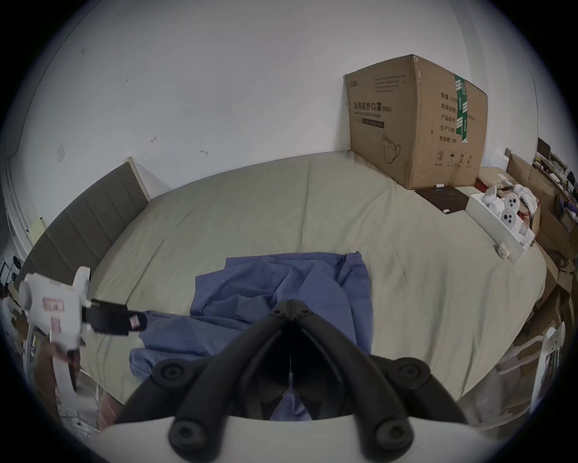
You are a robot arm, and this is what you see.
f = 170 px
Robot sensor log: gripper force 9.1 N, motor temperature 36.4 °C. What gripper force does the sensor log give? The gripper force is 9.1 N.
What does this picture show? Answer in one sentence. A black robot gripper is positioned over a crumpled blue cloth on a bed-like surface with a pale cover, with a large cardboard box near the back.
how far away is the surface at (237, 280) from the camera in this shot approximately 0.331 meters
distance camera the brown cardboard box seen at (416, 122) approximately 0.373 meters
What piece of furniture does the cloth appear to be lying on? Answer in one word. Bed
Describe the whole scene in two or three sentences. A wide-angle view shows a crumpled blue cloth lying on a pale greenish-beige surface that looks like a bed, with a dark gripper in the foreground. A large brown cardboard box with printed writing and green tape stands at the back right, beside a white tray holding small items. A white and black device is at the left, a plain white wall is behind, and more clutter is at the right edge.
